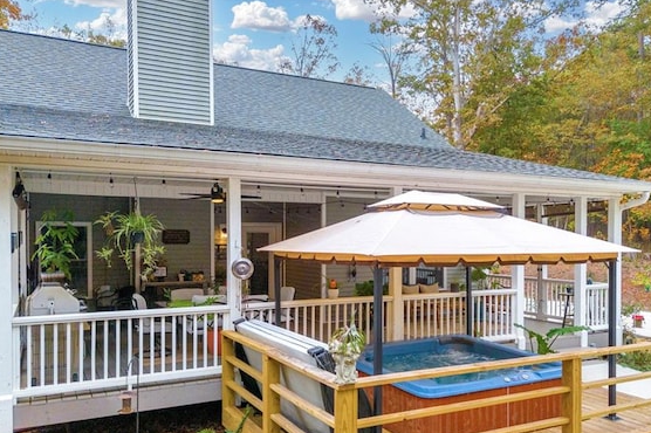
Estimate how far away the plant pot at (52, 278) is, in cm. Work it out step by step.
Opposite edges: (39, 277), (65, 277)
Actual size ≈ 34.6 cm
Size in pixels = 65 - 39 = 26 px
Focal length ≈ 490 px
Depth = focal length * actual size / size in pixels = 490 * 34.6 / 26 = 652.1 cm
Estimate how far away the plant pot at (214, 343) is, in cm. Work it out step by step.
Opposite edges: (214, 328), (213, 355)
Actual size ≈ 35.0 cm
Size in pixels = sqrt((214 - 213)^2 + (355 - 328)^2) = 27 px
Depth = focal length * actual size / size in pixels = 490 * 35.0 / 27 = 635.2 cm
